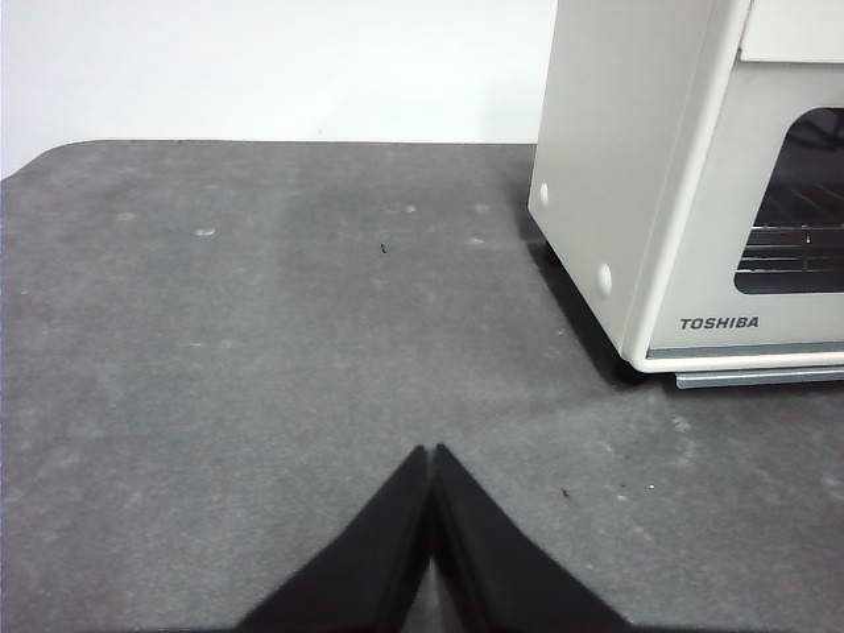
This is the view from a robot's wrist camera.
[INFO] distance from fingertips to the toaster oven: 18.8 cm
